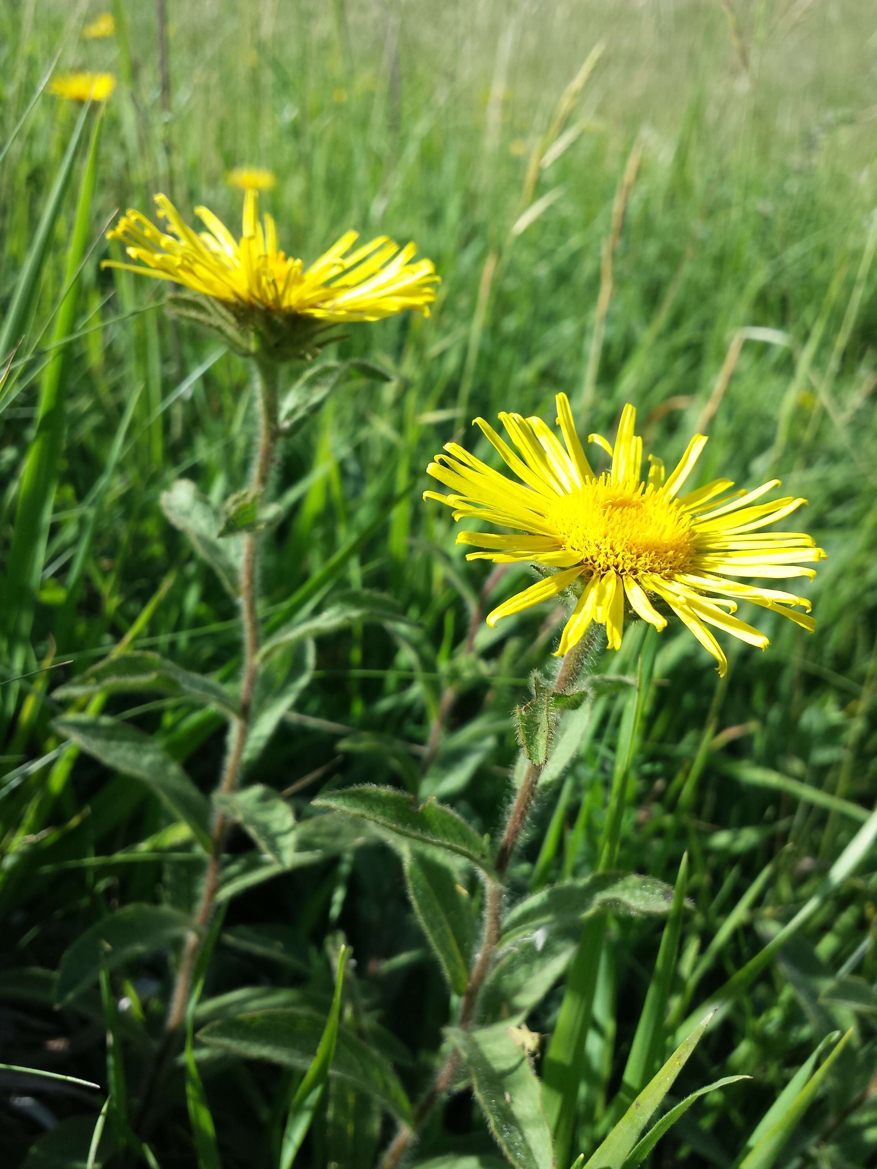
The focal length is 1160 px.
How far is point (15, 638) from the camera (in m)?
0.173
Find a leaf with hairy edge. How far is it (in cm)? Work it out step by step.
Pixel: (302, 1050)
Opposite edges: (211, 1024), (407, 1097)
Size in pixels = sqrt((407 - 211)**2 + (1097 - 1024)**2) = 209 px
Physical size ~ 2.5 cm
Depth = focal length * physical size / size in pixels = 1160 * 2.5 / 209 = 13.9 cm
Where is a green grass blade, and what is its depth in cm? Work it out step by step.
Pixel: (655, 1002)
Opposite edges: (620, 1114), (688, 855)
Size in pixels = sqrt((688 - 620)**2 + (1114 - 855)**2) = 268 px
Physical size ~ 3.1 cm
Depth = focal length * physical size / size in pixels = 1160 * 3.1 / 268 = 13.4 cm
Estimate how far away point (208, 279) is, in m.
0.148
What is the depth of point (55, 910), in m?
0.177
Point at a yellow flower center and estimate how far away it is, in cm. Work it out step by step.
Pixel: (625, 528)
Opposite edges: (551, 509), (693, 548)
Size in pixels = sqrt((693 - 551)**2 + (548 - 509)**2) = 147 px
Physical size ~ 1.7 cm
Depth = focal length * physical size / size in pixels = 1160 * 1.7 / 147 = 13.4 cm
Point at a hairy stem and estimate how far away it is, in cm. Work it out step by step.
Pixel: (244, 698)
Opposite edges: (174, 1030), (272, 366)
Size in pixels = sqrt((272 - 174)**2 + (1030 - 366)**2) = 671 px
Physical size ~ 9.4 cm
Depth = focal length * physical size / size in pixels = 1160 * 9.4 / 671 = 16.3 cm
